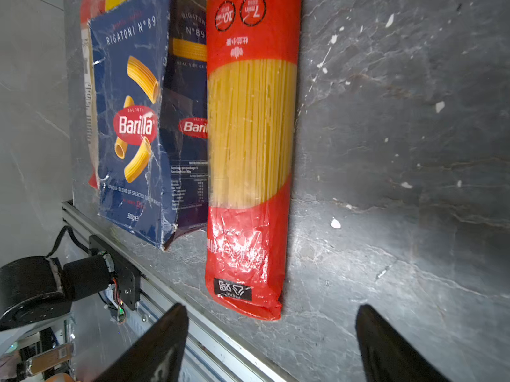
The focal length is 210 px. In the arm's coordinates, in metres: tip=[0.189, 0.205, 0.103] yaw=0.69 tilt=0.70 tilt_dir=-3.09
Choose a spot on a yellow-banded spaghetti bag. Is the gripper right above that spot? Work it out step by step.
Yellow-banded spaghetti bag: pixel (252, 28)
Going straight down, the gripper lands at: (336, 250)
Gap right in the image ≈ -0.056 m
Gap up in the image ≈ 0.160 m
Image right, in the arm's axes = (cos(yaw), sin(yaw)) = (cos(0.69), sin(0.69)) = (0.771, 0.637)
Image up, in the arm's axes = (-sin(yaw), cos(yaw)) = (-0.637, 0.771)
Move = gap right * image right + gap up * image up = -0.056 * (0.771, 0.637) + 0.160 * (-0.637, 0.771) = (-0.145, 0.088) m
Goal = tip + move = (0.189, 0.205) + (-0.145, 0.088) = (0.044, 0.293) m
Distance to move = sqrt((-0.145)^2 + 0.088^2) = 0.170 m
Lined up (within 0.02 m)? 0.170 >= 0.02, so no
